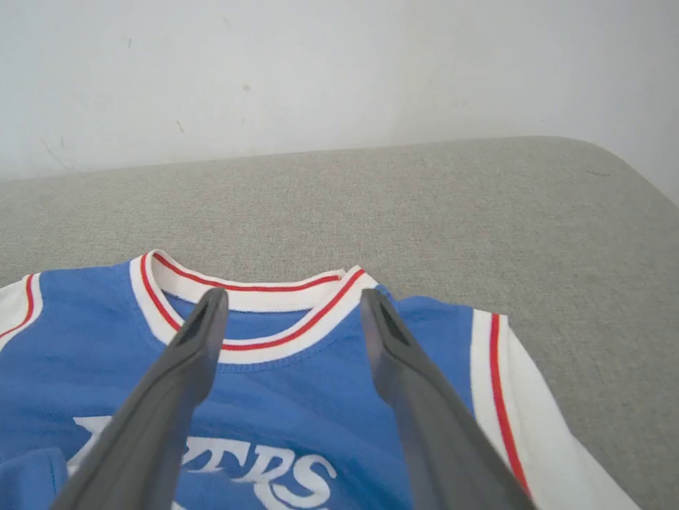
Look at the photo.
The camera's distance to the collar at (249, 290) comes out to 0.247 m.
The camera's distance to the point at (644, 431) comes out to 0.188 m.
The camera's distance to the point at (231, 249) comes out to 0.282 m.
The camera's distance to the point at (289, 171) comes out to 0.390 m.
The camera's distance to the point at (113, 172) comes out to 0.435 m.
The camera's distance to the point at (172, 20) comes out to 0.440 m.
